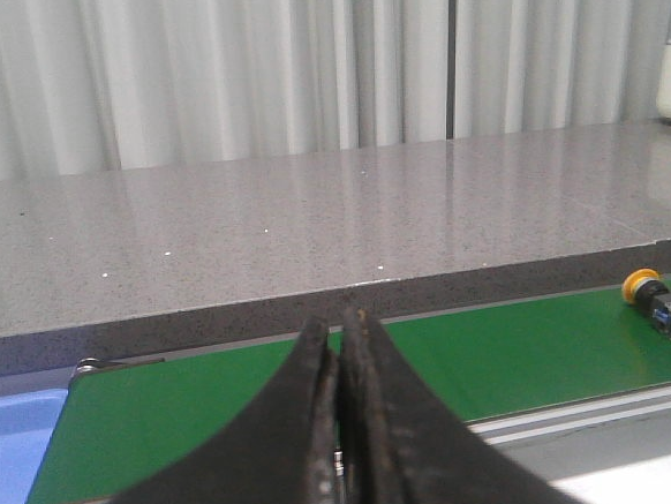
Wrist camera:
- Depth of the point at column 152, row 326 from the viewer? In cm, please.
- Roughly 54.2 centimeters.
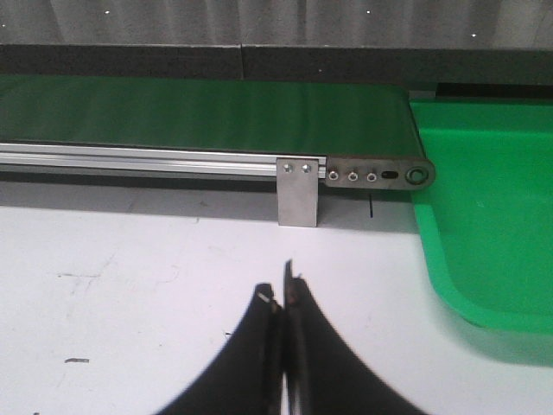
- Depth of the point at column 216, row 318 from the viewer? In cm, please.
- Roughly 29.3 centimeters.
